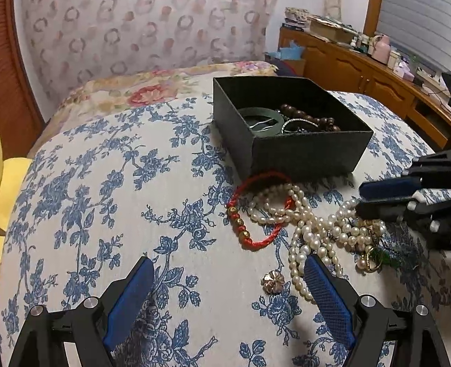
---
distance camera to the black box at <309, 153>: 16.4 cm
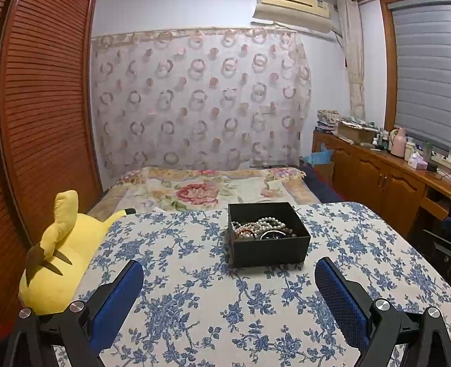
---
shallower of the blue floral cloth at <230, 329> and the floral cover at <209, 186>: the blue floral cloth
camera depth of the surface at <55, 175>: 76.3 cm
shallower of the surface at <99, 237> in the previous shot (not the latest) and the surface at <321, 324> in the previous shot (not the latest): the surface at <321, 324> in the previous shot (not the latest)
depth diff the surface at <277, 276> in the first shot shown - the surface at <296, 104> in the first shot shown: -13.4 cm
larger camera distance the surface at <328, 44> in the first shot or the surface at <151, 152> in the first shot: the surface at <328, 44> in the first shot
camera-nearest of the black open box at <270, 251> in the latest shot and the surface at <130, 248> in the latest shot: the black open box at <270, 251> in the latest shot
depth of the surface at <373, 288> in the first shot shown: 12.1 cm
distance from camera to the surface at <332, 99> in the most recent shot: 218.3 cm
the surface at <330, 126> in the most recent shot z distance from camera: 205.9 cm
